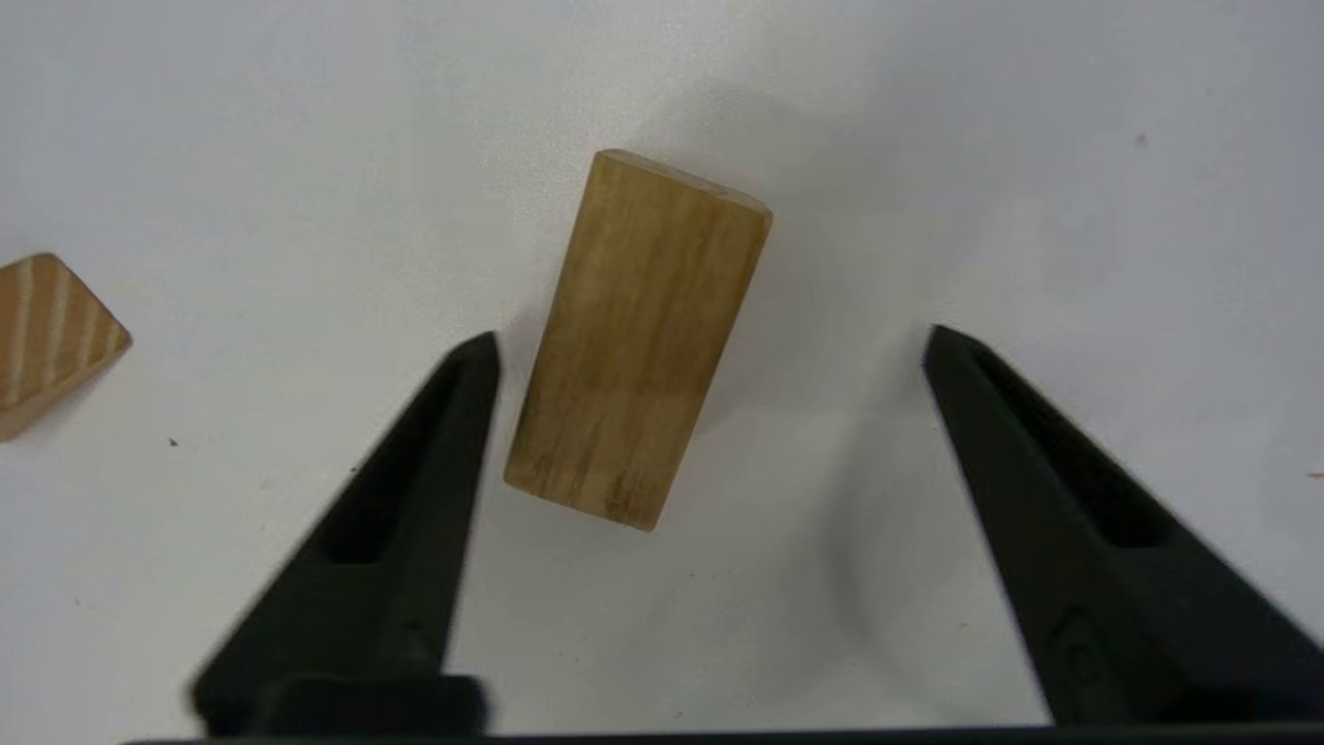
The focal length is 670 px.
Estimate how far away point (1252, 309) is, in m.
0.130
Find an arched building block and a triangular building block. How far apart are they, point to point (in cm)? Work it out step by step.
Arched building block: pixel (636, 343), depth ≈ 10.8 cm
Triangular building block: pixel (48, 343), depth ≈ 14.0 cm
Gap in the image plane ≈ 12.6 cm
Depth gap = 14.0 − 10.8 = 3.2 cm
Distance = √(gap in the image plane² + depth gap²) = √(12.6² + 3.2²) = 13.0 cm
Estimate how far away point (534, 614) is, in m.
0.165
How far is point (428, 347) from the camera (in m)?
0.143
